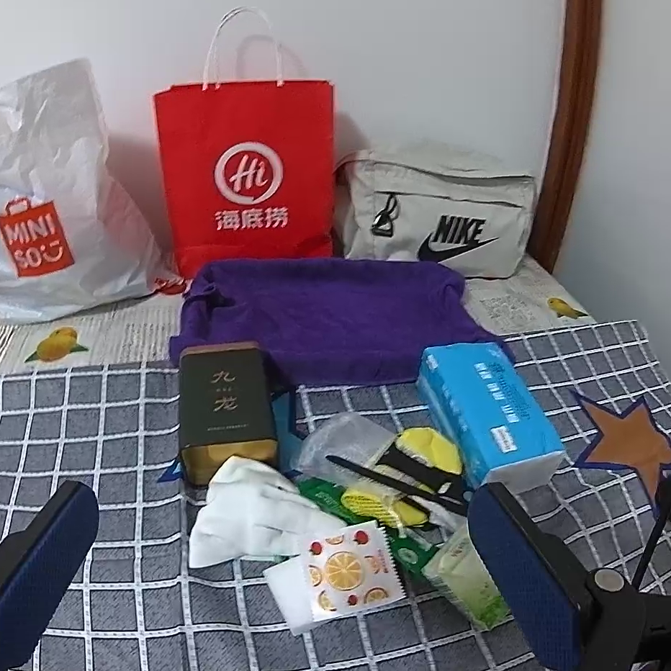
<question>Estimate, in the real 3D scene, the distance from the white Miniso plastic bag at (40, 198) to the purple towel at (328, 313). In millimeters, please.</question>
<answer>Somewhere around 377mm.</answer>
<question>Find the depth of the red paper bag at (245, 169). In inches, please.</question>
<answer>Depth: 20.9in.</answer>
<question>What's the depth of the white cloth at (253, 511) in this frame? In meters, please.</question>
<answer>The camera is 0.304m from the white cloth at (253, 511).</answer>
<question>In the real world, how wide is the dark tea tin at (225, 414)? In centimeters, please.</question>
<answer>I'd put it at 7.7cm.</answer>
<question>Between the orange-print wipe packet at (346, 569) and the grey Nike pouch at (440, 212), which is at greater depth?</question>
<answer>I think the grey Nike pouch.</answer>
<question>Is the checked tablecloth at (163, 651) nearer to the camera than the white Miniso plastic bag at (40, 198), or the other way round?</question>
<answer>It's the checked tablecloth.</answer>
